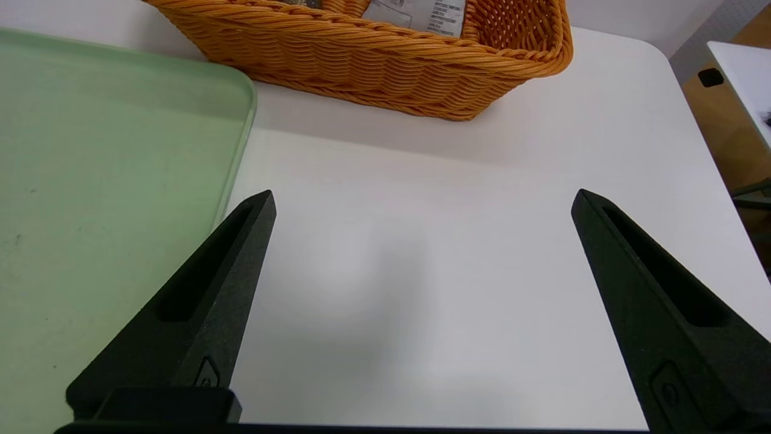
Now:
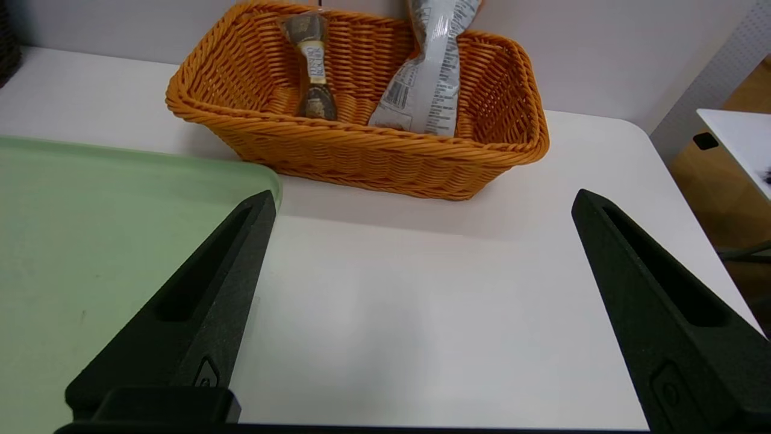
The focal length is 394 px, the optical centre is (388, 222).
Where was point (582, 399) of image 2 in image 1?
[580, 338]
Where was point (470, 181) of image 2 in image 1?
[476, 97]
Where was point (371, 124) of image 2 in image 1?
[363, 19]
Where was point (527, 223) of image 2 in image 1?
[533, 150]
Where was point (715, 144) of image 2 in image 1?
[720, 82]
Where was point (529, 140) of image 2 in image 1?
[549, 48]
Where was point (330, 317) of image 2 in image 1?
[312, 245]
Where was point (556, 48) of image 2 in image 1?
out of view
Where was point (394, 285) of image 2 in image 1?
[385, 212]
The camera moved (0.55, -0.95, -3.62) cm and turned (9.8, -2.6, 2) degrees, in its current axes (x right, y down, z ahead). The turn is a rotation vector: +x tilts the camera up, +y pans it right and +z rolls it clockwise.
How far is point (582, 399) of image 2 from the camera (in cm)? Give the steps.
Same point in image 1: (580, 338)
Lens distortion: small
Corrected for the turn = (580, 338) rotated by (-9.8, 2.6, -2) degrees = (622, 412)
Parallax in x = 622 - 582 = 40 px
Pixels from centre = 622 - 388 = 234 px
Depth = (focal length * move right - pixels from centre * move ahead) / parallax = (394 * 0.55 - 234 * (-3.62)) / 40 = (216.7 - (-847.08)) / 40 = 1063.78 / 40 = 26.6 cm
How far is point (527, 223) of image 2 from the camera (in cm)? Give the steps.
Same point in image 1: (533, 150)
Lens distortion: small
Corrected for the turn = (533, 150) rotated by (-9.8, 2.6, -2) degrees = (549, 212)
Parallax in x = 549 - 527 = 22 px
Pixels from centre = 549 - 388 = 161 px
Depth = (focal length * move right - pixels from centre * move ahead) / parallax = (394 * 0.55 - 161 * (-3.62)) / 22 = (216.7 - (-582.82)) / 22 = 799.52 / 22 = 36.3 cm
